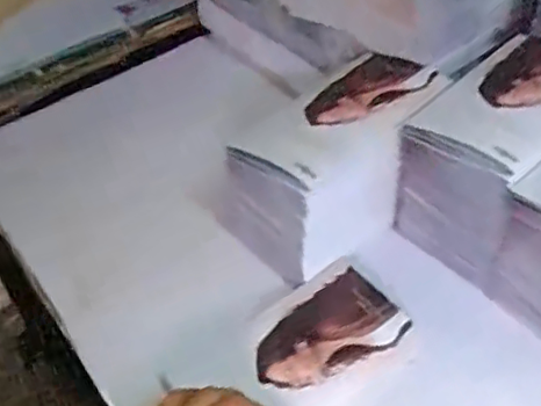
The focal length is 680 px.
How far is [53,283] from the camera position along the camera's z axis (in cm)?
70.6

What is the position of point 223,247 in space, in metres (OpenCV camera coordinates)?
(-0.045, 0.043, 0.672)

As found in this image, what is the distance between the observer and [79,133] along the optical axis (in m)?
0.88

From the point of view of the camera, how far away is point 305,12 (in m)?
0.71

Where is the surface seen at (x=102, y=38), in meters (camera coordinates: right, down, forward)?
(-0.199, -0.196, 0.806)

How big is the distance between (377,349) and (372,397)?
0.119ft

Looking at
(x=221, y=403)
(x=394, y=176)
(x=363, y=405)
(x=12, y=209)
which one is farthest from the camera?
(x=12, y=209)

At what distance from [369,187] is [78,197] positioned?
0.30m

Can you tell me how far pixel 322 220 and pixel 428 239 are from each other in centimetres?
9.7

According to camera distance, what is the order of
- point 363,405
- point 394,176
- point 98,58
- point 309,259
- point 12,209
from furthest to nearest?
point 98,58
point 12,209
point 309,259
point 394,176
point 363,405

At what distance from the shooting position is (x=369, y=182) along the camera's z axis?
0.59 meters

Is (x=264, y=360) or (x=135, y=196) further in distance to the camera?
(x=135, y=196)

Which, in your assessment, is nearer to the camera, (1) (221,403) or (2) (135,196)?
(1) (221,403)

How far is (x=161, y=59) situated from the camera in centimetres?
87.2

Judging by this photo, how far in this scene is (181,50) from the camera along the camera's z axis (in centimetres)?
87.7

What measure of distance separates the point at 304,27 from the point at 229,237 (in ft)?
0.81

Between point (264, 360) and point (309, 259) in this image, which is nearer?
point (264, 360)

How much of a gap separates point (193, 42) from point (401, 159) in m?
0.41

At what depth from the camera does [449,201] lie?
56.8 centimetres

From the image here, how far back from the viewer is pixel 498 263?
1.804 ft

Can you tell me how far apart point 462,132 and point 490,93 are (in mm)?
49

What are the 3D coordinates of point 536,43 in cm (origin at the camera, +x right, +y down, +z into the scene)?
(23.8, -14.3, 58.4)

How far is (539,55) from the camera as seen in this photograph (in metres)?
0.57
